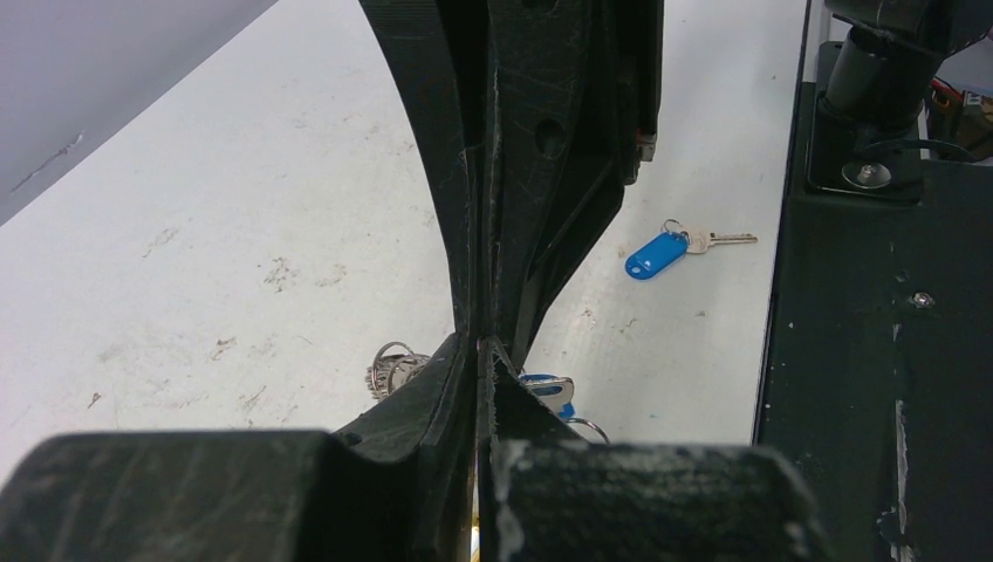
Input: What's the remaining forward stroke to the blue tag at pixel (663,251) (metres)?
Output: Roughly 0.160 metres.
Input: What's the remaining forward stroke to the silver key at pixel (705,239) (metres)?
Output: Roughly 0.169 metres.
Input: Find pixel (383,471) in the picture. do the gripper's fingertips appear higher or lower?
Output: Higher.
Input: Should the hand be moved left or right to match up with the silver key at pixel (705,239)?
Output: Right.
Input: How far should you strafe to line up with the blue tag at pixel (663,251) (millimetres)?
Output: 120 millimetres to the right.
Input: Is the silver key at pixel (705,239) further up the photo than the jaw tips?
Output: Yes.
